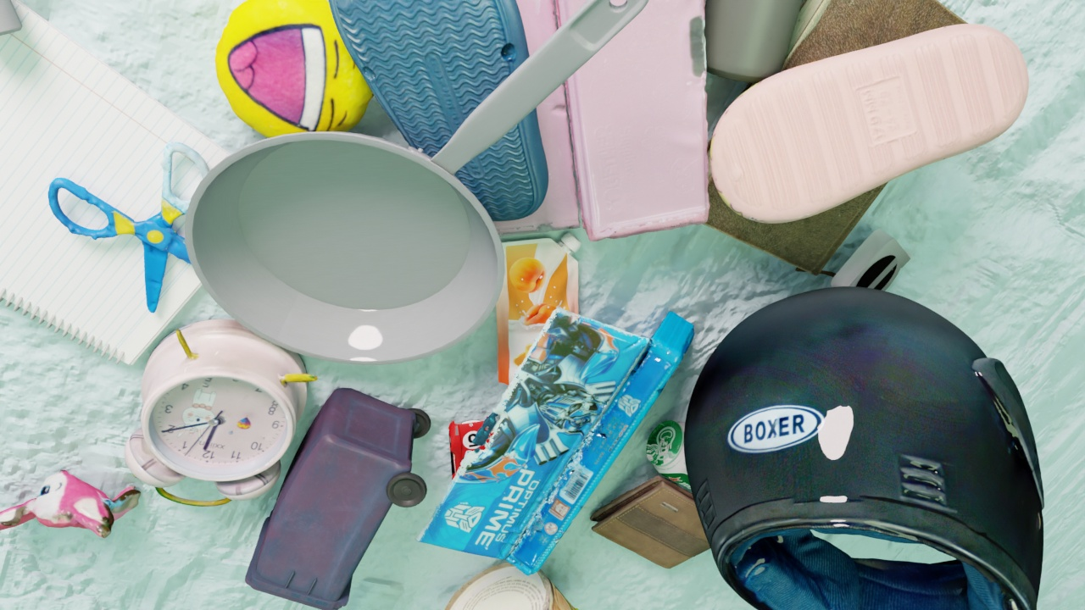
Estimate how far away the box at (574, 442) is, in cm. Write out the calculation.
Edge pixels: (674, 312), (508, 562)
Actual size ~ 24.1 cm
Size in the image = sqrt((674 - 508)**2 + (562 - 312)**2) = 300 px
Focal length ~ 780 px
Distance from the camera = focal length * actual size / size in the image = 780 * 24.1 / 300 = 62.7 cm
